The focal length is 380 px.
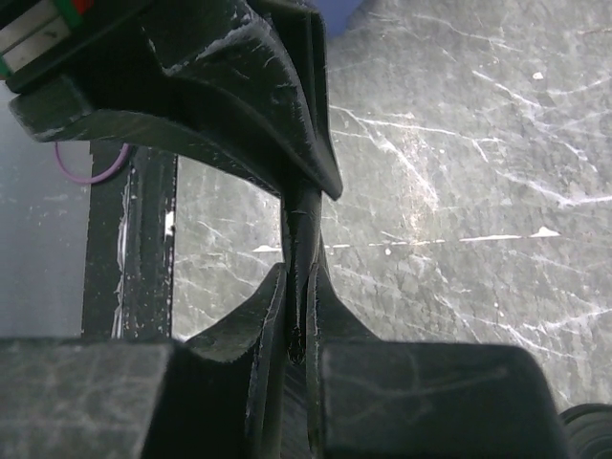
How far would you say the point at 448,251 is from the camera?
40.1 cm

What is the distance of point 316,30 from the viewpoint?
13.9cm

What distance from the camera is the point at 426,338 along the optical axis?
1.279 feet

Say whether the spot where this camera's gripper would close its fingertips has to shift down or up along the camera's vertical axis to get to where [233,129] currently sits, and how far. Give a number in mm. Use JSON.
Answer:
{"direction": "up", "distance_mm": 57}

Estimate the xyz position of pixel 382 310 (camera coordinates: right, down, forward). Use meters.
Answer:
(0.075, 0.089, 0.402)

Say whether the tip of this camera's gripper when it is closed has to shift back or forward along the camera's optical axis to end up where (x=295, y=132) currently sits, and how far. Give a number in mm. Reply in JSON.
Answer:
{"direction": "back", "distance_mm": 21}

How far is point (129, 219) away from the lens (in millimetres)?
472

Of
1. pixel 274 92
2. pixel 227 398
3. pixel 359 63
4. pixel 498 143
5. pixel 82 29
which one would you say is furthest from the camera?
pixel 359 63

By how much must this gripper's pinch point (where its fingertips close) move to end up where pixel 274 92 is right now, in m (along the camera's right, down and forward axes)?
(-0.006, -0.058, -0.039)

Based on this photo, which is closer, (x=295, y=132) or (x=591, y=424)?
(x=295, y=132)

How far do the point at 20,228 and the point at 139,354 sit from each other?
60.0cm

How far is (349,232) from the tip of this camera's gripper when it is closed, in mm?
278

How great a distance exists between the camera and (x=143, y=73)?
0.110m

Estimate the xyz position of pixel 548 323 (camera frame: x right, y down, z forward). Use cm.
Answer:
(23.5, 9.6, 37.2)

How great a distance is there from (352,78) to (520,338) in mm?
343

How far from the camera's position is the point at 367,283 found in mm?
410

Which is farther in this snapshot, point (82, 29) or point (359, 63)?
point (359, 63)

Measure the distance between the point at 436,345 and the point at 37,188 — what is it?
613 mm

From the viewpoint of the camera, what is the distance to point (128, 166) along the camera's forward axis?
485 mm

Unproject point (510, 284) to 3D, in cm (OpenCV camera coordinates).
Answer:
(20.3, 5.9, 38.5)

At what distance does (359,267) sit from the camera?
0.415 m

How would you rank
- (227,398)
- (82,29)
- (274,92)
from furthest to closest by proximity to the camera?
(274,92) > (82,29) > (227,398)

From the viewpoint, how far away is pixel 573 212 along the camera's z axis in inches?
15.18

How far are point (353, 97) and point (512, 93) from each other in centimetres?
17.8

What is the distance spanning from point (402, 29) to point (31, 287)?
22.49 inches

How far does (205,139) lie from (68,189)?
18.41 inches

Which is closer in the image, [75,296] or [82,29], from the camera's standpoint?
[82,29]
